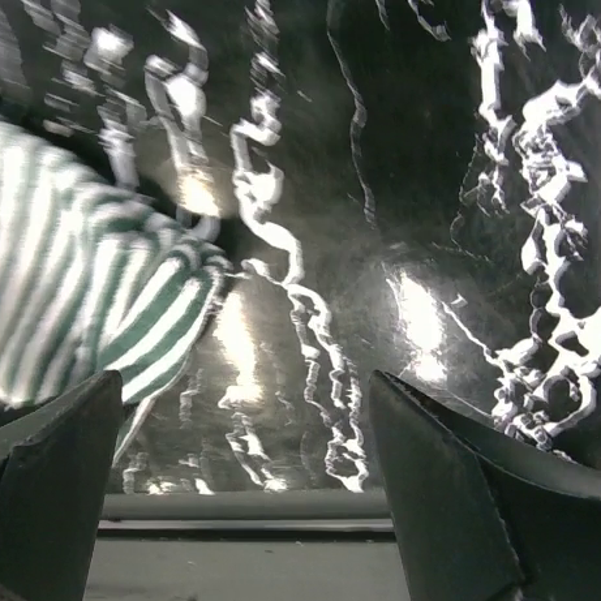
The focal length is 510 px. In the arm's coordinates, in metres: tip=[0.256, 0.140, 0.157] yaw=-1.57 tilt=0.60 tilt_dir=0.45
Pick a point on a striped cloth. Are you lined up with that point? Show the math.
Striped cloth: pixel (28, 277)
Spot straight below the gripper: (319, 269)
Gap right in the picture ~ -0.174 m
Gap up in the picture ~ -0.011 m
Picture right, in the arm's axes = (cos(yaw), sin(yaw)) = (cos(-1.57), sin(-1.57)) = (0.001, -1.000)
Picture up, in the arm's axes = (-sin(yaw), cos(yaw)) = (1.000, 0.001)
Move = gap right * picture right + gap up * picture up = -0.174 * (0.001, -1.000) + (-0.011) * (1.000, 0.001) = (-0.011, 0.174) m
Goal = tip + move = (0.256, 0.140) + (-0.011, 0.174) = (0.245, 0.314) m
Length of the move = sqrt((-0.011)**2 + 0.174**2) = 0.174 m
Lined up (within 0.02 m)? 0.174 >= 0.02, so no
